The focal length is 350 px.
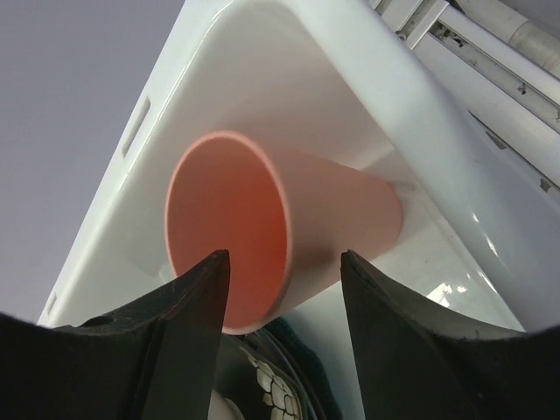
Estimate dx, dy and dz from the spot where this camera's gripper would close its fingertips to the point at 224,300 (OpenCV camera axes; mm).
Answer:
(-24, 16, -11)

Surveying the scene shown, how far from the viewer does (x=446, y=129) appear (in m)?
0.073

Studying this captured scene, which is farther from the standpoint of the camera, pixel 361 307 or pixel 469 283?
pixel 469 283

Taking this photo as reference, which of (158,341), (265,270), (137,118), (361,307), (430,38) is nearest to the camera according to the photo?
(158,341)

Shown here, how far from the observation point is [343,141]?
8.77 inches

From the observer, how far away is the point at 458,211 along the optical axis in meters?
0.073

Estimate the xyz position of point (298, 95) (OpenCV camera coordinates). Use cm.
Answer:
(0.6, -5.8, 16.8)

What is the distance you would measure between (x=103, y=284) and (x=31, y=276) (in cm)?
9.3

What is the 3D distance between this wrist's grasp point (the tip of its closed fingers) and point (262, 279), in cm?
4.0

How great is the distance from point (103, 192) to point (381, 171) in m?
0.175

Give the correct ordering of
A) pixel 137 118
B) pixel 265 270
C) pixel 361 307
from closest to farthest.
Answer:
pixel 361 307 < pixel 137 118 < pixel 265 270

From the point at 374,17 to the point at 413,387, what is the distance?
0.084 metres

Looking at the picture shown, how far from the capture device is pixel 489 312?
0.641ft

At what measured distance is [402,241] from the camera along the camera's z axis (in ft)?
0.748

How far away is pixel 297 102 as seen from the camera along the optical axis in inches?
6.79

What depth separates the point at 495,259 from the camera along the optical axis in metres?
0.069

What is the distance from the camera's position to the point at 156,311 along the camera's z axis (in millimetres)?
82

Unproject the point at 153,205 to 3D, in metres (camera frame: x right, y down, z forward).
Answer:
(-0.077, -0.006, 0.199)

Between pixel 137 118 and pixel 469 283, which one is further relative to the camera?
pixel 469 283

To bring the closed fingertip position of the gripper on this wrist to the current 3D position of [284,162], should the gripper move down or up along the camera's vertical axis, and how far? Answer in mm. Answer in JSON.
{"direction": "up", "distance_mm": 38}

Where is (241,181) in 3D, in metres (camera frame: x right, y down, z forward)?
(-0.024, -0.018, 0.182)

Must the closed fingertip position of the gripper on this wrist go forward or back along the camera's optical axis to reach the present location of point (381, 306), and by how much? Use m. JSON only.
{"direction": "back", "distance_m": 0.061}

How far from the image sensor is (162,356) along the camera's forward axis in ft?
0.238

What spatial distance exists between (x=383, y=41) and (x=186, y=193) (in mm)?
121

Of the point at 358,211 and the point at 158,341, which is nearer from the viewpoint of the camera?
the point at 158,341

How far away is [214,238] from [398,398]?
0.130 metres

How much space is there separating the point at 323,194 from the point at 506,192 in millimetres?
74
